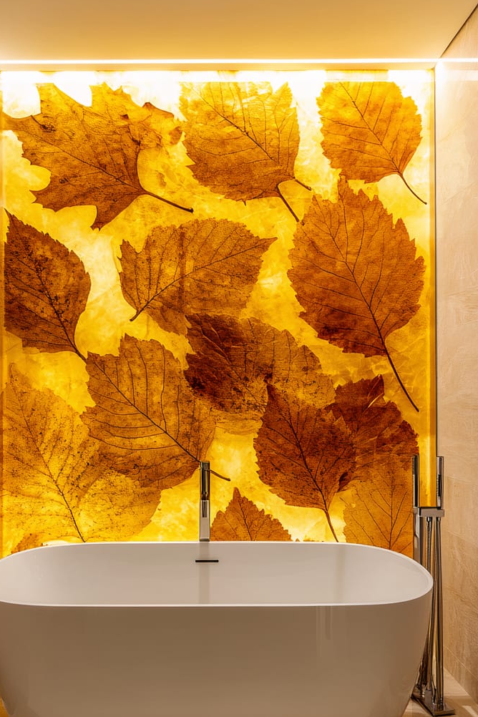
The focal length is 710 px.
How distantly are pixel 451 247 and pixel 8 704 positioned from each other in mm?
2457

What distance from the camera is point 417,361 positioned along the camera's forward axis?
130 inches

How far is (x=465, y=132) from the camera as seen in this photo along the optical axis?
2.97m

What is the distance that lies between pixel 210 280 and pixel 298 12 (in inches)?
43.8

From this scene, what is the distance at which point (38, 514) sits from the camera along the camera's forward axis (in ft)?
10.4

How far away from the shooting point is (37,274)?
3.21m

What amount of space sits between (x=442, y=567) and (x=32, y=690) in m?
1.91

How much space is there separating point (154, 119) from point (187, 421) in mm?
1380

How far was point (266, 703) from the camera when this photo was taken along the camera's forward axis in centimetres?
201

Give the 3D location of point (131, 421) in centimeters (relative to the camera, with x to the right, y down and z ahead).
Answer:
(-49, 29, 320)

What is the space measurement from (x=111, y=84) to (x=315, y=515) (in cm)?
217

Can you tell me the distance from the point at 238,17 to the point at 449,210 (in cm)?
117

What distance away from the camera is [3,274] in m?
3.20

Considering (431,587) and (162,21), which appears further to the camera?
(162,21)

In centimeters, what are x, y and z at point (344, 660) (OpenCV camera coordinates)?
(31, 89, 202)

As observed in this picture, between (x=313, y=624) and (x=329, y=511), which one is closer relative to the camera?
(x=313, y=624)

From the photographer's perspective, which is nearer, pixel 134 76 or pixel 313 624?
pixel 313 624

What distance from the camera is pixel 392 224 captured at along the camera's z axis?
332 centimetres

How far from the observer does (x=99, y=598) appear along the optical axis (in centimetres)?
291

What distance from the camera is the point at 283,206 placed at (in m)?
3.30

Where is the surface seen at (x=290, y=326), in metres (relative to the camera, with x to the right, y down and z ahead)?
(0.23, -0.14, 3.26)
